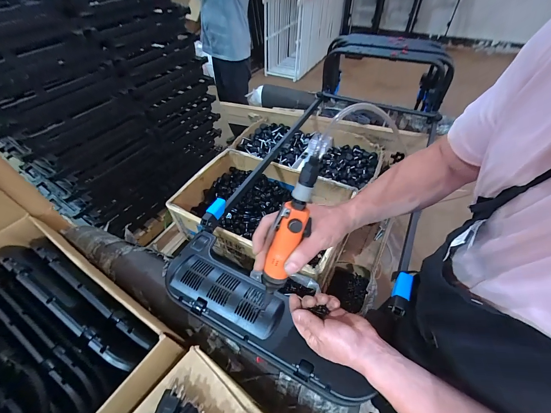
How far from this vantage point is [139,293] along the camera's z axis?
2.000 feet

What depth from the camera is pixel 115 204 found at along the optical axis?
174.6 centimetres

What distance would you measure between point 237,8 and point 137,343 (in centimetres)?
251.8

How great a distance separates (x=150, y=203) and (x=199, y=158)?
655 millimetres

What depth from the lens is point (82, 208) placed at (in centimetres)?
138.4

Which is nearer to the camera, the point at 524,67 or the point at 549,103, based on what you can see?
the point at 549,103

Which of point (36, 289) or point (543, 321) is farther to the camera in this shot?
point (36, 289)

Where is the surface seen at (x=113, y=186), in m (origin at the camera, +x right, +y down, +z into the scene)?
(-1.095, -0.136, 1.685)

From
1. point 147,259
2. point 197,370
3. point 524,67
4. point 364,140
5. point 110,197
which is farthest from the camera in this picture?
point 110,197

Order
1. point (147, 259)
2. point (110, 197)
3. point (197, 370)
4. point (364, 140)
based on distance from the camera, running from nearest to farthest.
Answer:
point (197, 370) < point (147, 259) < point (364, 140) < point (110, 197)

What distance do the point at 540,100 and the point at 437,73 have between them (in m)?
1.037

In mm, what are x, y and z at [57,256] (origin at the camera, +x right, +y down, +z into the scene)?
(-510, 118, 584)

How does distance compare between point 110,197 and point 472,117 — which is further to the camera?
point 110,197

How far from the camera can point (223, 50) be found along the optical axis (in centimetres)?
190.9

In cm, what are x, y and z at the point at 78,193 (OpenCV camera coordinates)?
(-100.8, -6.9, 127.9)

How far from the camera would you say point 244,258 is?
0.739 meters

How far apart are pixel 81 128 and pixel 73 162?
0.858 feet

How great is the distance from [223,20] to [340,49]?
136.1 cm

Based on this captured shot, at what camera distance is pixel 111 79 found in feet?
3.891

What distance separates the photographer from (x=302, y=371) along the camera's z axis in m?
0.429

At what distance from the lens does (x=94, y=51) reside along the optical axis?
45.83 inches

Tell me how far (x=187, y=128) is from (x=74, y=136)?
921mm

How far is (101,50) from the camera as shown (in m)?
1.182
